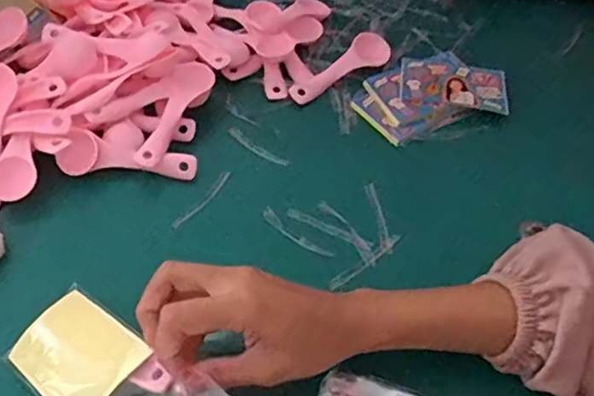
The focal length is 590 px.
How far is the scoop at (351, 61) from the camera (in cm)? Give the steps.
Opposite edges: (288, 91), (387, 42)
Real size ≈ 10.3 cm
Apparent size = √((387 - 288)² + (91 - 42)²) = 110 px
Distance from the camera = focal length · real size / apparent size = 590 · 10.3 / 110 = 55.2 cm
